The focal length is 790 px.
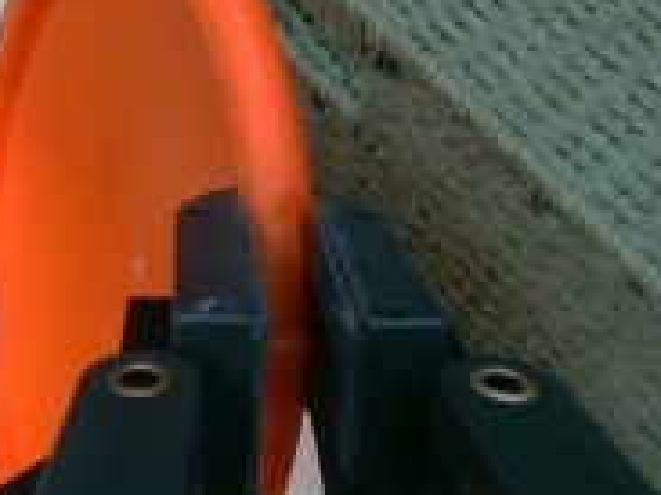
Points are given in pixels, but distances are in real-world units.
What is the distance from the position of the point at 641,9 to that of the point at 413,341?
1.061 feet

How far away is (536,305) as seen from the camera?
0.751 ft

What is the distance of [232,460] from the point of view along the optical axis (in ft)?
0.26

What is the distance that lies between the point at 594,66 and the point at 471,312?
14.0 cm

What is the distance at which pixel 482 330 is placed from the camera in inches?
10.39

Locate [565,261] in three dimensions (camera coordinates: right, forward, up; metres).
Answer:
(0.056, 0.204, -0.003)

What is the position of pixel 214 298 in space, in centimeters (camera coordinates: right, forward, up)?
(-1.2, 7.7, -0.5)

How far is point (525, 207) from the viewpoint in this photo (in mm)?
203

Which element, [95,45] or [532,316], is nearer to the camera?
[95,45]

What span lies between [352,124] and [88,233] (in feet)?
0.30

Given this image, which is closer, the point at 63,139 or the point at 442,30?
the point at 63,139

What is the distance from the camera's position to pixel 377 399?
7.7 cm

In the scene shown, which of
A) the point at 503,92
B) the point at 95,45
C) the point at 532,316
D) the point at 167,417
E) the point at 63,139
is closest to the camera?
the point at 167,417

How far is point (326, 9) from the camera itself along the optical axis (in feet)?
0.72

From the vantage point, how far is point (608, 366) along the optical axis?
219mm

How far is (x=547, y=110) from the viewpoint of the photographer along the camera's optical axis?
13.14 inches

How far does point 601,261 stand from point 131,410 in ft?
0.49

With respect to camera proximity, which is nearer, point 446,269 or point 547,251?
point 547,251

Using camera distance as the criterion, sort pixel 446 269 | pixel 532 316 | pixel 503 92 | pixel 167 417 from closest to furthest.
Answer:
pixel 167 417, pixel 532 316, pixel 446 269, pixel 503 92

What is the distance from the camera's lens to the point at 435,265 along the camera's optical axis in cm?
26.3

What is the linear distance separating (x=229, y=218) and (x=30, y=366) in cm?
15.4

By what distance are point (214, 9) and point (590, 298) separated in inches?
5.29

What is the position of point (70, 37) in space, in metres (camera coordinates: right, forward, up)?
(-0.069, 0.197, 0.055)
